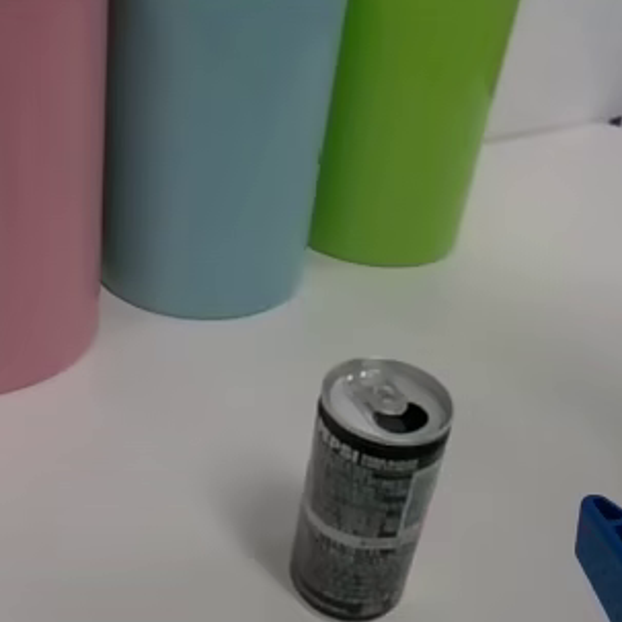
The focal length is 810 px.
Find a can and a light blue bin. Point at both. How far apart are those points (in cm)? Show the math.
Can: at (378, 448), depth ≈ 29.2 cm
Light blue bin: at (220, 79), depth ≈ 45.1 cm
Difference across the image ≈ 19.0 cm
Depth difference = 45.1 - 29.2 = 15.9 cm
Straight-line distance = √(difference across the image² + depth difference²) = √(19.0² + 15.9²) = 24.8 cm
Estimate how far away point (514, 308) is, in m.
0.60
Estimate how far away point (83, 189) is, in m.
0.43
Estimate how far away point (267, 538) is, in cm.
37.8
